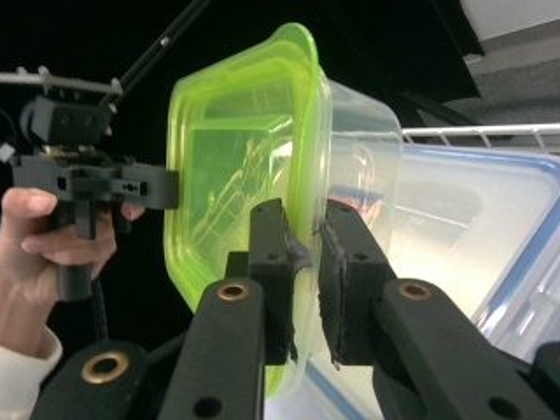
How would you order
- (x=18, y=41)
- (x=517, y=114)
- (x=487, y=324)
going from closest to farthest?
(x=487, y=324)
(x=18, y=41)
(x=517, y=114)

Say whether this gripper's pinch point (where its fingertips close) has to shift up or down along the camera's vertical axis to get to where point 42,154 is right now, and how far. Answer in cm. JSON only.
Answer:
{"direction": "up", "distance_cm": 4.6}

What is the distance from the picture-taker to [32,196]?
23.6 centimetres

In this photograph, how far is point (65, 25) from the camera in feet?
3.140

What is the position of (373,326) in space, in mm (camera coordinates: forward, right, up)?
(75, 18, -23)

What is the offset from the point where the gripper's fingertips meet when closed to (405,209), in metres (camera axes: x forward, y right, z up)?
(0.061, 0.051, 0.007)

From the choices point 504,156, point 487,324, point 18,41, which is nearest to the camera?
point 487,324

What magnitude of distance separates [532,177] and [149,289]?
125.6 centimetres

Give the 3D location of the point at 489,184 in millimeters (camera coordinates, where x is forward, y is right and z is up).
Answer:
(152, 82, 10)

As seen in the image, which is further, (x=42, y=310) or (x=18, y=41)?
(x=18, y=41)

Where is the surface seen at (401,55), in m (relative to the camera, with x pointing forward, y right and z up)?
(1.241, 0.394, 0.503)

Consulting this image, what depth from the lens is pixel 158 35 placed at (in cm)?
106.1

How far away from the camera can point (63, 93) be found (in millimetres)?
259

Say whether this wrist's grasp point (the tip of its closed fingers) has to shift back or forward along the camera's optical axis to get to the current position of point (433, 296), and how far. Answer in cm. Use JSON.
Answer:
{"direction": "back", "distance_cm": 4.4}

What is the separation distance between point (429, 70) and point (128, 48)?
2.951ft

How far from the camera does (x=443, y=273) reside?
14.1 centimetres

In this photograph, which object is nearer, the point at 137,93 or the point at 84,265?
the point at 84,265

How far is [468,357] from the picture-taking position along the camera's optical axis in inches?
2.12

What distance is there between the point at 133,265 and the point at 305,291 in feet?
4.007

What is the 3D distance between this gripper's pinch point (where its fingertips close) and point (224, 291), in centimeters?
4.7

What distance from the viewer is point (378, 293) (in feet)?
0.248

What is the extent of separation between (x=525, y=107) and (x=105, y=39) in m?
1.362

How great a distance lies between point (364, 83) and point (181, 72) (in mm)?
676

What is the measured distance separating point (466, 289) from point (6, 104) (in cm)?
114.0

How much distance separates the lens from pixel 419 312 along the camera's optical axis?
0.064 m

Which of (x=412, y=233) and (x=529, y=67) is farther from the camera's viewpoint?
(x=529, y=67)

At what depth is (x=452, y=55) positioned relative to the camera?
42.20 inches
